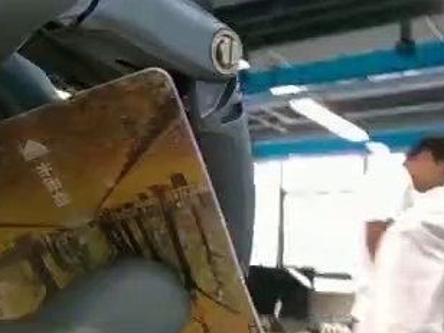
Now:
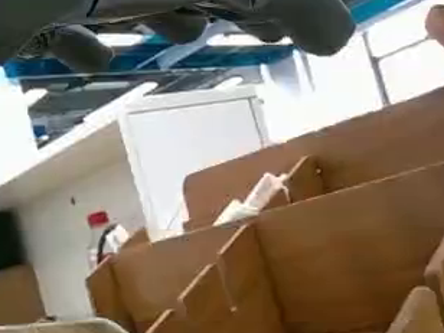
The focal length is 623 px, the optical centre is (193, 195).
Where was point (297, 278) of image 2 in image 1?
out of view
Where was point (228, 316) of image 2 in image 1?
out of view
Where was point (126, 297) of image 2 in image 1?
out of view
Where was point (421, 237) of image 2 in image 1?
out of view
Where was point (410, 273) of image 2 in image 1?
out of view
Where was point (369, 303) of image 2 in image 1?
out of view
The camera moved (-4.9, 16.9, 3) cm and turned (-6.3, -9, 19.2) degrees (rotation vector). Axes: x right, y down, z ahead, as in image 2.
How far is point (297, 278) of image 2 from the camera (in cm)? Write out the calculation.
Same point in image 1: out of view, so can't triangulate
Depth ≈ 23.4 cm
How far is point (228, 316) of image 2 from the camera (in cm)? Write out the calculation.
Same point in image 1: out of view, so can't triangulate
Depth ≈ 22.6 cm
